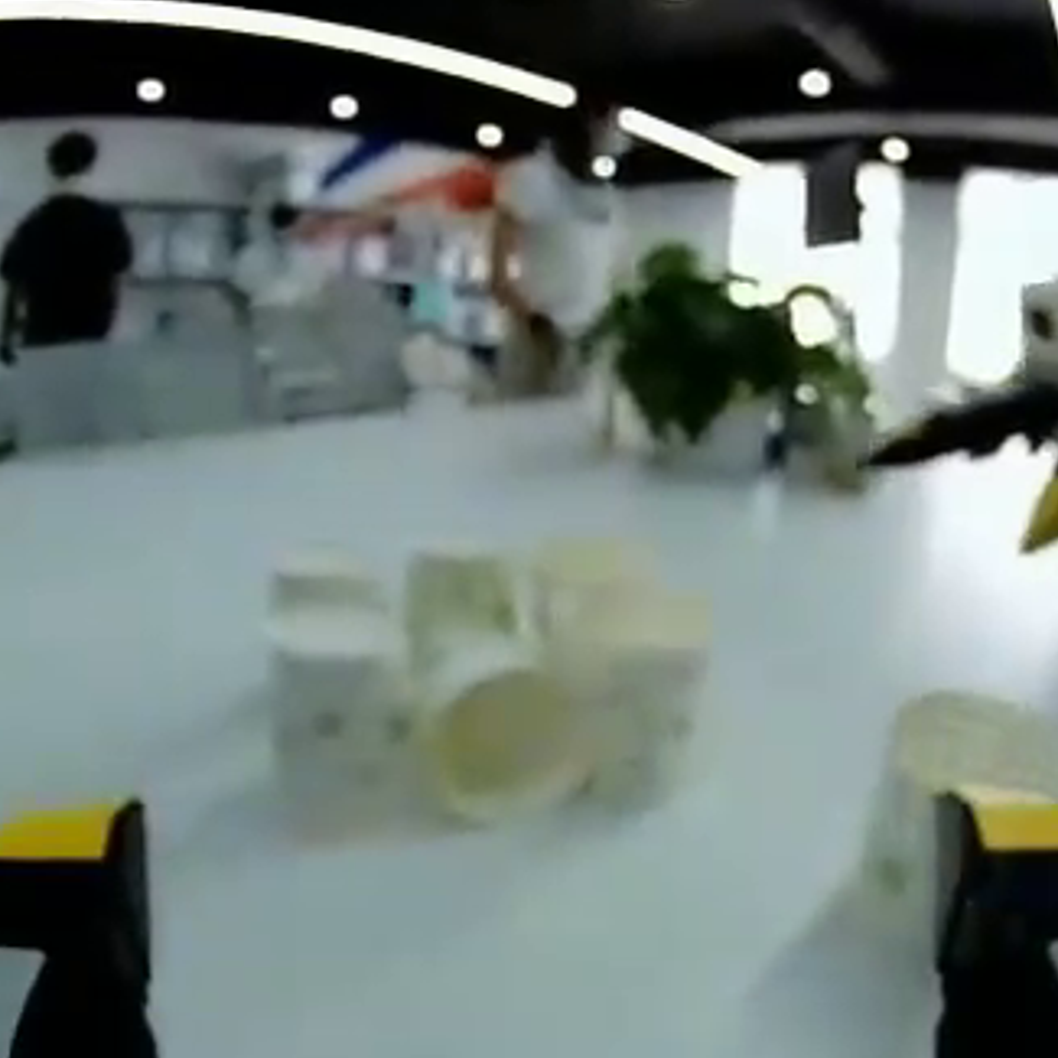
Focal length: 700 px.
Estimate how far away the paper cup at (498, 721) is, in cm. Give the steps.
Actual span ≈ 6.2 cm
Endpoints: (421, 747), (567, 699)
Span in the image = √((567 - 421)² + (747 - 699)²) = 154 px
Depth = focal length × actual span / span in the image = 700 × 6.2 / 154 = 28.2 cm
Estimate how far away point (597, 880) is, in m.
0.245
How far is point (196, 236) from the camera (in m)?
4.407
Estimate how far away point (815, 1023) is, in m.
0.169
